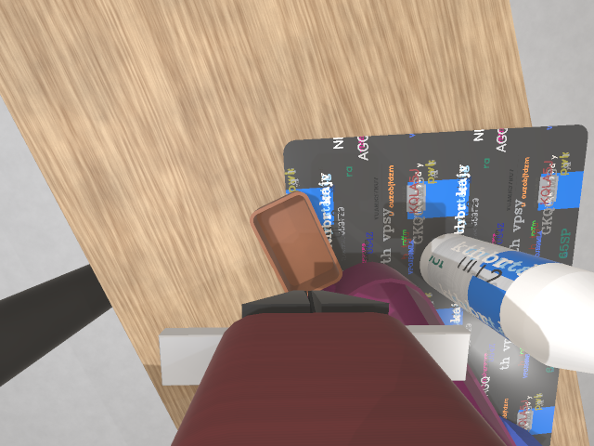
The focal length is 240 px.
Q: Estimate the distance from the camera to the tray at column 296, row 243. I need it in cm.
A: Roughly 26.5 cm from the viewpoint.
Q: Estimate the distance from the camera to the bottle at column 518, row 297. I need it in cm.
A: Roughly 16.4 cm from the viewpoint.
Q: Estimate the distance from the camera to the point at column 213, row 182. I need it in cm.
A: Roughly 25.5 cm from the viewpoint.
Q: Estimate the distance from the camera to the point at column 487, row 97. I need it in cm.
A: Roughly 25.6 cm from the viewpoint.
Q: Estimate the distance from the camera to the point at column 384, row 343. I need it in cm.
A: Roughly 7.2 cm from the viewpoint.
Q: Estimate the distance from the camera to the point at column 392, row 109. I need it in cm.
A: Roughly 25.3 cm from the viewpoint.
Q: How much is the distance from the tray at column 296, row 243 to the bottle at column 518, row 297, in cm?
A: About 18.3 cm apart.
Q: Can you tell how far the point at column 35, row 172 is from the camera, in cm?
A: Somewhere near 106.6 cm.
